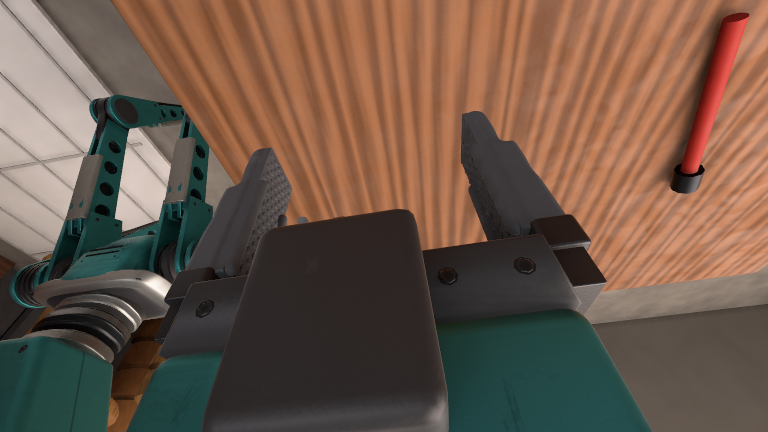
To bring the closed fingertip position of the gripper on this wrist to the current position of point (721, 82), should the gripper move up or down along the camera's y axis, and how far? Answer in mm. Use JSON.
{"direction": "up", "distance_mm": 99}

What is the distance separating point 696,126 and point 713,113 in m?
0.019

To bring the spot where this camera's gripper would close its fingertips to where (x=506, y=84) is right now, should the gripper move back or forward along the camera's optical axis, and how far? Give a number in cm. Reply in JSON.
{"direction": "forward", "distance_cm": 14.4}

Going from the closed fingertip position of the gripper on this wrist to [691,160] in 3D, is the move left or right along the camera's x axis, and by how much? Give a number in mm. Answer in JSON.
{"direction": "right", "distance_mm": 380}

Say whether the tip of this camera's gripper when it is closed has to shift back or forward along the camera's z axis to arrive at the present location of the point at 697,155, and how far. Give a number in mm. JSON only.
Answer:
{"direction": "forward", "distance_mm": 195}

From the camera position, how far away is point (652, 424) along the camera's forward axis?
7.003 ft

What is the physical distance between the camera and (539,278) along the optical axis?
6.5 centimetres

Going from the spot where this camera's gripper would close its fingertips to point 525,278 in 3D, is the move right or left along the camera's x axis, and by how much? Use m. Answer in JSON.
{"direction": "right", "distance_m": 0.039}

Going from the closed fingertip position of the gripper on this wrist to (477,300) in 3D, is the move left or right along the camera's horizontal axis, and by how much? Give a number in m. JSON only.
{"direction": "right", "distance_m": 0.028}

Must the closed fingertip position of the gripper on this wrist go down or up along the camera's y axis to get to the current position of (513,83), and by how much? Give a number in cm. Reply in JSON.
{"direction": "up", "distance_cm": 10.2}

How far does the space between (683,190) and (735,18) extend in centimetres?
20.5

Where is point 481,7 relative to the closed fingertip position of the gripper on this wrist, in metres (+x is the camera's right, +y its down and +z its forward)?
(0.091, -0.146, 0.096)

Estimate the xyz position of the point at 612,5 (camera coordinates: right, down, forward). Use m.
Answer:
(0.198, -0.183, 0.255)

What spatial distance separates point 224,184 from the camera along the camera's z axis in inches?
53.48

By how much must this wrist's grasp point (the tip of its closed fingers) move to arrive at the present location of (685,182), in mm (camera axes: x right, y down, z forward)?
(391, -10, 219)

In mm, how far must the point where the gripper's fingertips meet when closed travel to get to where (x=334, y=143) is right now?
195

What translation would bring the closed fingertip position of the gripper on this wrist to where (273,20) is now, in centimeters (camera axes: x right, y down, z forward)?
(-8.7, -13.4, 9.6)

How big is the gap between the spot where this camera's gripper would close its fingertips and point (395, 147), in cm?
19.6

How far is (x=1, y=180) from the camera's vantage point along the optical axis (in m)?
1.254
